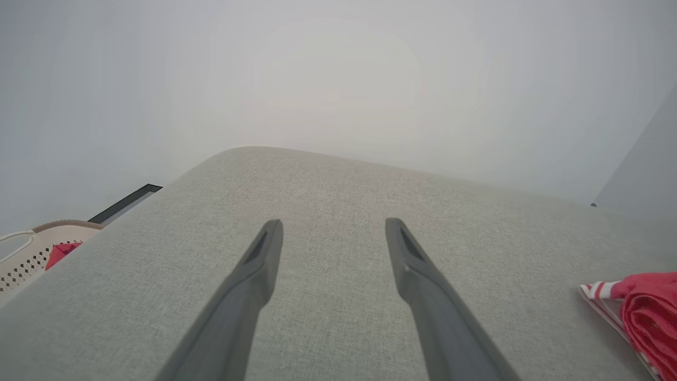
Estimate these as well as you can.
distance from camera to the surface at (118, 98):
0.774 m
distance from camera to the surface at (323, 262):
0.248 m
distance from camera to the surface at (216, 238):
0.267 m
distance from camera to the surface at (292, 269):
0.238 m
distance from camera to the surface at (561, 127):
0.578 m
distance from camera to the surface at (110, 242):
0.262 m
real distance the surface at (84, 319) to the surface at (216, 238):
0.115 m
viewer distance to the surface at (84, 319):
0.191 m
